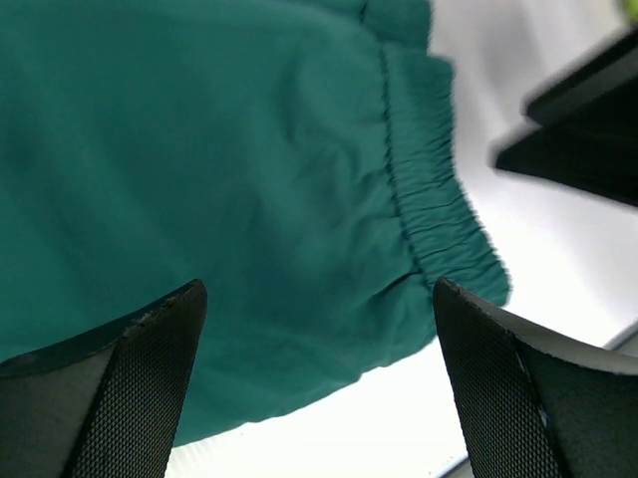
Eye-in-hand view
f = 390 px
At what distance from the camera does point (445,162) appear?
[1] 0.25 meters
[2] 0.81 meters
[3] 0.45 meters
1
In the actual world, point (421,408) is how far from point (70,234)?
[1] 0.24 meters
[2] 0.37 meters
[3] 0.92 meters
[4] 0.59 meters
1
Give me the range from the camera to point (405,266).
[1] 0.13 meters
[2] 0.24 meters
2
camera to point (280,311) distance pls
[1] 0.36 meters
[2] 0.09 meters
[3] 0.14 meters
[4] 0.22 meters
4
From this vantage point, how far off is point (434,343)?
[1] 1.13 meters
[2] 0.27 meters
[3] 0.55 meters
2
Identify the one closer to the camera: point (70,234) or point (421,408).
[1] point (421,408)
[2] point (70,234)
2
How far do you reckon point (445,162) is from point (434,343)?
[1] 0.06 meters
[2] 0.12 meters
2
